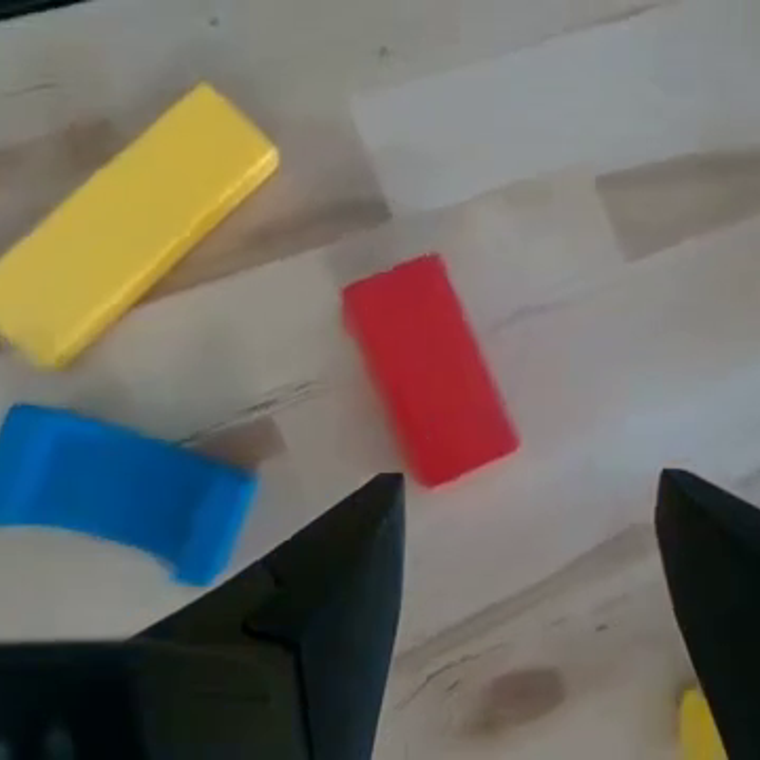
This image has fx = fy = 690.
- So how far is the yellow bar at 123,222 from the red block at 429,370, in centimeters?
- around 9.5 cm
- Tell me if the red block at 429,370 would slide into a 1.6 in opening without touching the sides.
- yep
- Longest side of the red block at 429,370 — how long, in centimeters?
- around 6.0 cm
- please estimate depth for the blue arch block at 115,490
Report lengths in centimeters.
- around 18.5 cm
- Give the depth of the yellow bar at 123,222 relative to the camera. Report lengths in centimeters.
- around 19.0 cm
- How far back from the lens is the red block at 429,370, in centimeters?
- around 19.0 cm
